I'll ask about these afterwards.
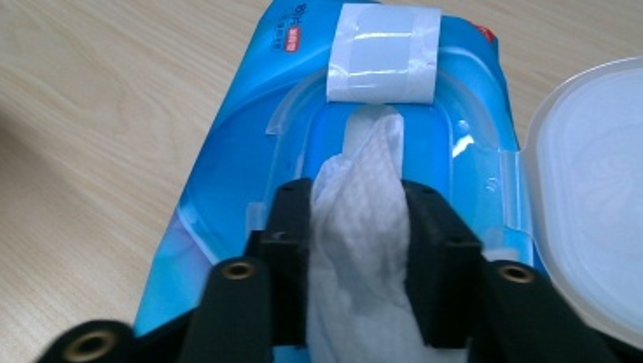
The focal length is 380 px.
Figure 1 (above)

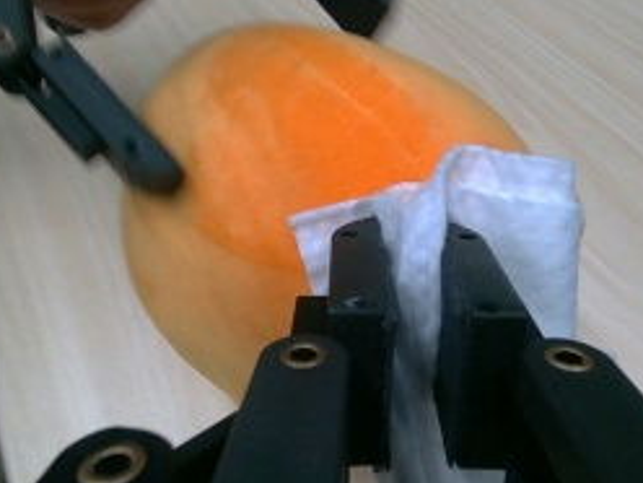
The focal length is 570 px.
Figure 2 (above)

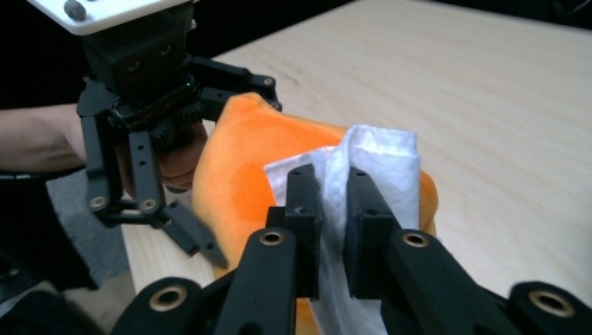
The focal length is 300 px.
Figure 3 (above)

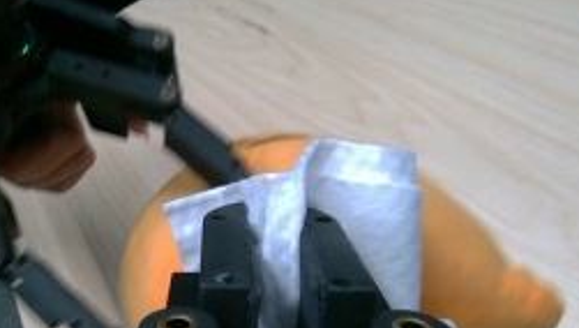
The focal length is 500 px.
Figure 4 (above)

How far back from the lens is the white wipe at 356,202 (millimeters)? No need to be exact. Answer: 114 millimeters, roughly.
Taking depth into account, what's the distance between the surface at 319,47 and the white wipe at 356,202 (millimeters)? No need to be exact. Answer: roughly 300 millimeters
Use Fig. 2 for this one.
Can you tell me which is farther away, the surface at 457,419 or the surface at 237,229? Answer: My answer is the surface at 237,229.
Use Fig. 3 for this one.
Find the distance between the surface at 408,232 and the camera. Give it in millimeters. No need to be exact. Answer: It's 70 millimeters away.
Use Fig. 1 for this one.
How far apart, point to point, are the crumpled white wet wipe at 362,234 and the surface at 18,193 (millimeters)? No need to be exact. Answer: My estimate is 188 millimeters.
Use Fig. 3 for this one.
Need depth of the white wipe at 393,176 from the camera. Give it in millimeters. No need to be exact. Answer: The depth is 107 millimeters.
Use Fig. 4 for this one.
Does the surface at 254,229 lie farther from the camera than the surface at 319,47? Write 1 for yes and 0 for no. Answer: 0
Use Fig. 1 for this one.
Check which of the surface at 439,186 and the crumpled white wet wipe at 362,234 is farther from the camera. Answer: Probably the surface at 439,186.
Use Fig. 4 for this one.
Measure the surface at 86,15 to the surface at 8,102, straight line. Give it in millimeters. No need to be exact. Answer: Somewhere around 43 millimeters.
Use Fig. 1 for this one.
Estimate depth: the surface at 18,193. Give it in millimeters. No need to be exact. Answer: 186 millimeters or so.
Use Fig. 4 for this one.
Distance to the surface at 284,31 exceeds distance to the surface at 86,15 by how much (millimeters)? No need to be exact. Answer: 248 millimeters farther.
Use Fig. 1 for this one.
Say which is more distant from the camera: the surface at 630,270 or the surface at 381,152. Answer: The surface at 630,270, it's more distant.
